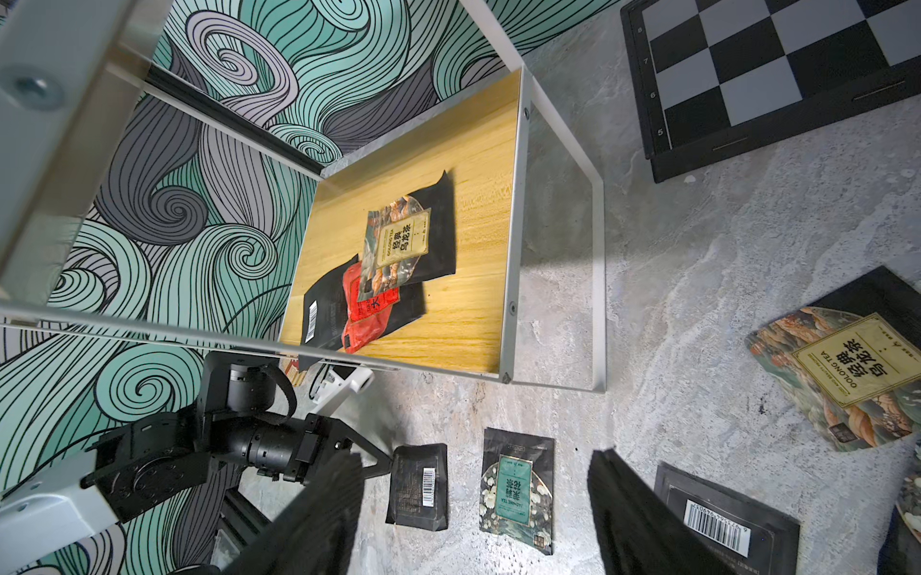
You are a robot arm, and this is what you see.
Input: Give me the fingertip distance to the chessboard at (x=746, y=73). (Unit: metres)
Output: 0.328
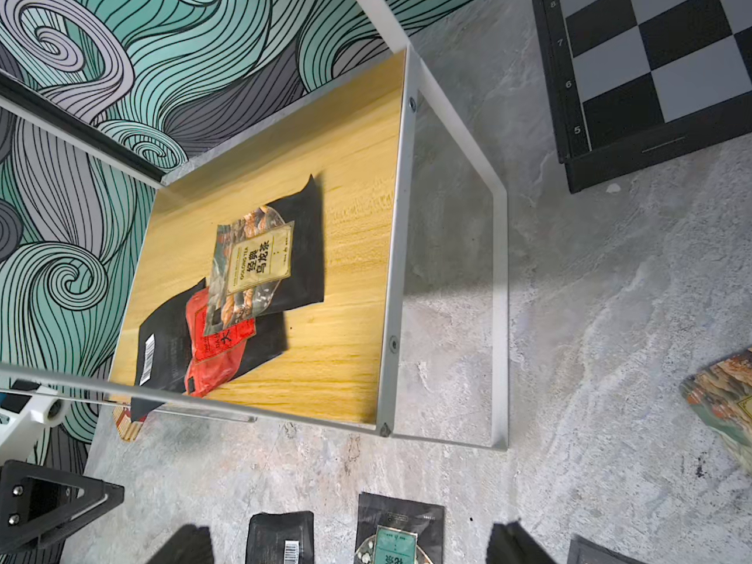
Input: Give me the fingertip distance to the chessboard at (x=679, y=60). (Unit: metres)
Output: 0.326
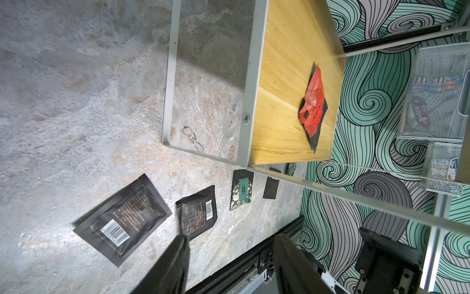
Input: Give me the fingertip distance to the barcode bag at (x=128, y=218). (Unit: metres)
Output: 0.190
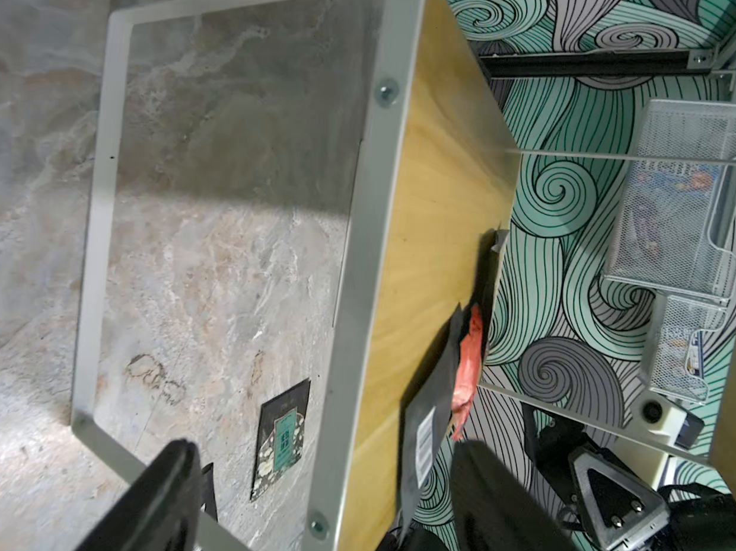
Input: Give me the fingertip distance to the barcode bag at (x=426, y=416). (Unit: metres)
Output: 0.105
